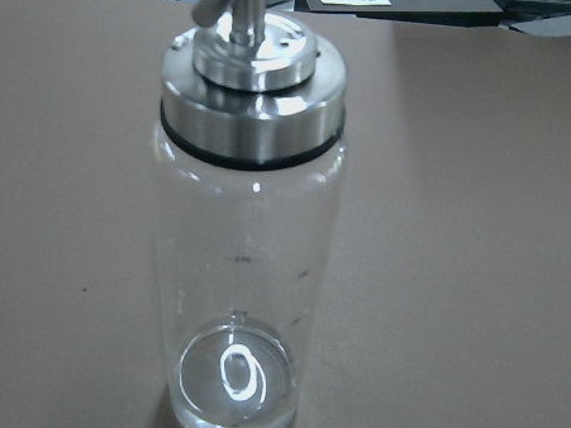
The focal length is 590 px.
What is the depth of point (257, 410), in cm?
23.6
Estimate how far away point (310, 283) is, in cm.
19.6
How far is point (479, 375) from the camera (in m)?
0.28
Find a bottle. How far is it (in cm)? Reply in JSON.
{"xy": [248, 133], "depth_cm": 14.5}
